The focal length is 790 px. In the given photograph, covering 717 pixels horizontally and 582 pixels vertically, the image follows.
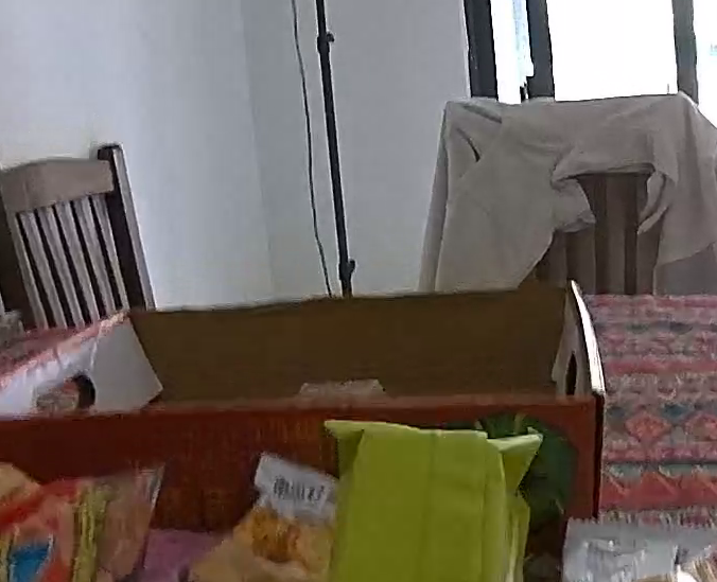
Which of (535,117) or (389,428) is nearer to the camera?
(389,428)

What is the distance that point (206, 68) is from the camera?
1.847 meters

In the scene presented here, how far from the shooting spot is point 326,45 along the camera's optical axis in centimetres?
184.9

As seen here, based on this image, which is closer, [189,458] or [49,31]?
[189,458]

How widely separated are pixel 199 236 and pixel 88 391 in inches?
50.79

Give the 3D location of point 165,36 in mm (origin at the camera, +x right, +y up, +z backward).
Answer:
(-420, 569, -1642)

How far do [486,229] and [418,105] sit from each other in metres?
0.832

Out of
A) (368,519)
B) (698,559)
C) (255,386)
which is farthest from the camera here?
(255,386)

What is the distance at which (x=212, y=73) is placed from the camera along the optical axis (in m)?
1.875

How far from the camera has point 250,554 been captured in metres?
0.254

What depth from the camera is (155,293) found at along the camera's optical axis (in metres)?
1.549

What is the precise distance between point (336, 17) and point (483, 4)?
0.391 metres

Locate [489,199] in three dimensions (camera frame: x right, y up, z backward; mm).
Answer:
(218, 157, -1319)

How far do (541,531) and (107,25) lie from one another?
137.7 centimetres

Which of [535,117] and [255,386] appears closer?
[255,386]

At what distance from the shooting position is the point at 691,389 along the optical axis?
1.623 feet

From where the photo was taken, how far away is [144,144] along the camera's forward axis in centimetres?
154.0

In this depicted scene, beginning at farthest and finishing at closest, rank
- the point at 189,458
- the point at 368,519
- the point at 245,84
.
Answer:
the point at 245,84 → the point at 189,458 → the point at 368,519

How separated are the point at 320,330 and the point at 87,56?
1.028 m

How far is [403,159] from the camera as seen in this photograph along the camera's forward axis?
2.068 metres

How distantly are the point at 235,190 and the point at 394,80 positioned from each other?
503 millimetres

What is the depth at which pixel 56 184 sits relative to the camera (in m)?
1.182

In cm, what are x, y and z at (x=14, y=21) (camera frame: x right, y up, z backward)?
(-54.1, 44.8, -112.4)
